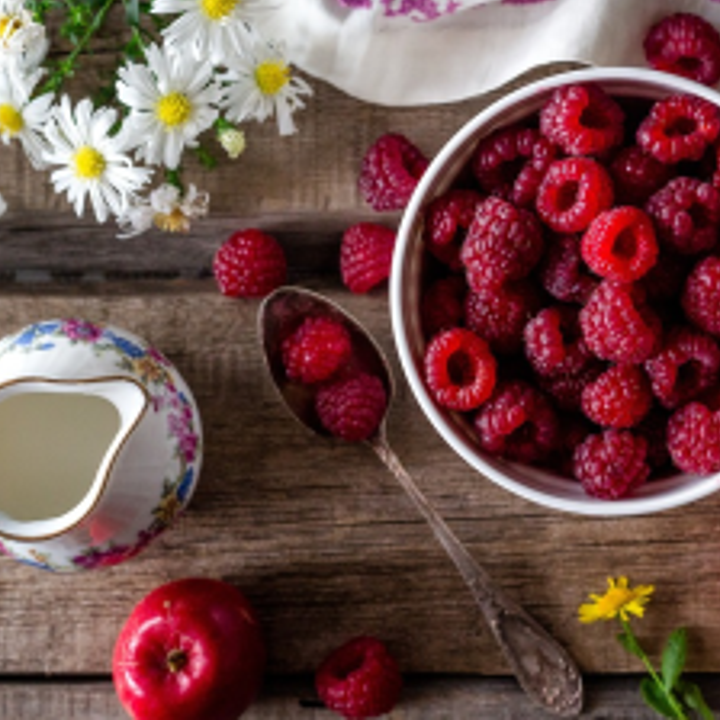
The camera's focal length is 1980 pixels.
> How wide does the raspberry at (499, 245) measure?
2.0 cm.
